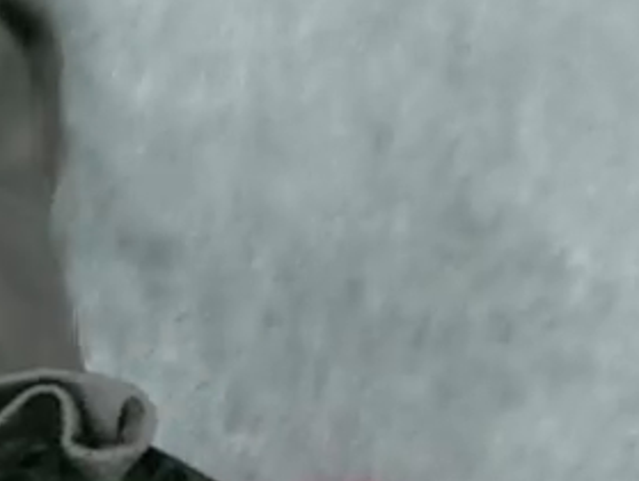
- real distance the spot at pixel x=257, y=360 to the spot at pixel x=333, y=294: 3 centimeters.
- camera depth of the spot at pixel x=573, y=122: 33 centimeters.
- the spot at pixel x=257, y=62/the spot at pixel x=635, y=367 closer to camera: The spot at pixel x=257, y=62.
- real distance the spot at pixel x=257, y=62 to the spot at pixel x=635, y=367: 16 centimeters.
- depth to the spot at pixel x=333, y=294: 29 centimeters.
